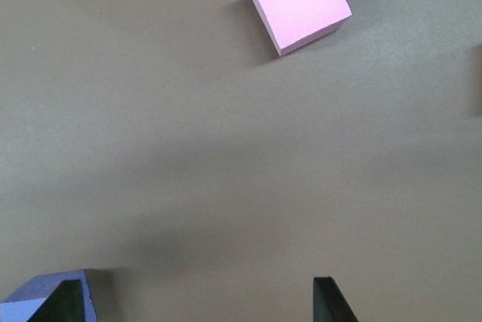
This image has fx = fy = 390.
Operator: Would the test x < width / 2 evaluate to true for the purple block at pixel (17, 308)?
A. no
B. yes
Robot: B
Operator: Pulling the purple block at pixel (17, 308) toward the side edge of the photo it's farthest from: left or right?
A. right
B. left
Robot: A
Operator: If the camera image were mistakenly flipped horizontally, would the pink block at pixel (299, 2) appear to the right or left of the gripper?
A. left
B. right
Robot: A
